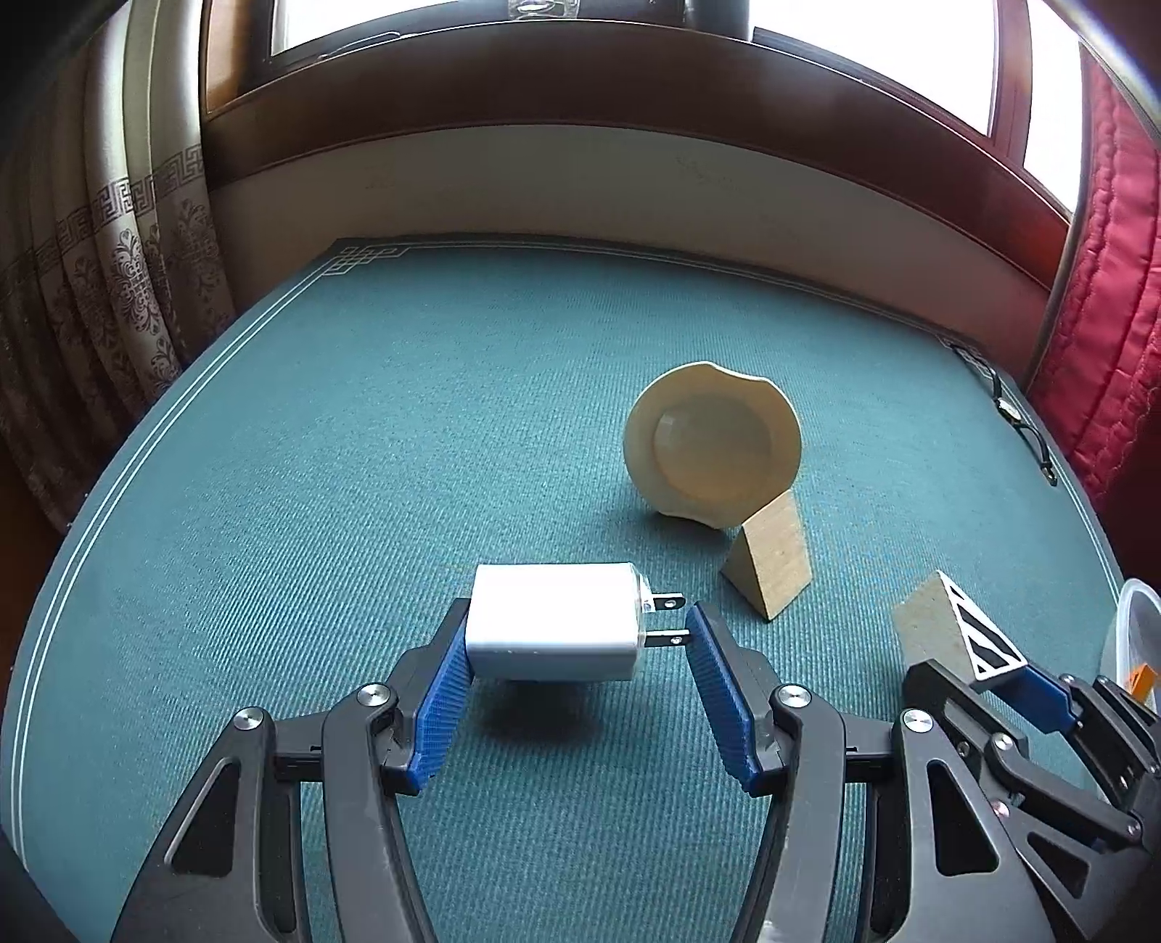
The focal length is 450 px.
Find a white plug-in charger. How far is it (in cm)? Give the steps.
Location: (538, 620)
Edge pixels: (466, 623), (643, 622)
Size in pixels = sqrt((643 - 466)**2 + (623 - 622)**2) = 177 px
Actual size ~ 4.3 cm
Distance = focal length * actual size / size in pixels = 450 * 4.3 / 177 = 10.9 cm
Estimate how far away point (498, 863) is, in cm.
9.1
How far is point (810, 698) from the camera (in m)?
0.075
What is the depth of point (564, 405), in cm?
21.7
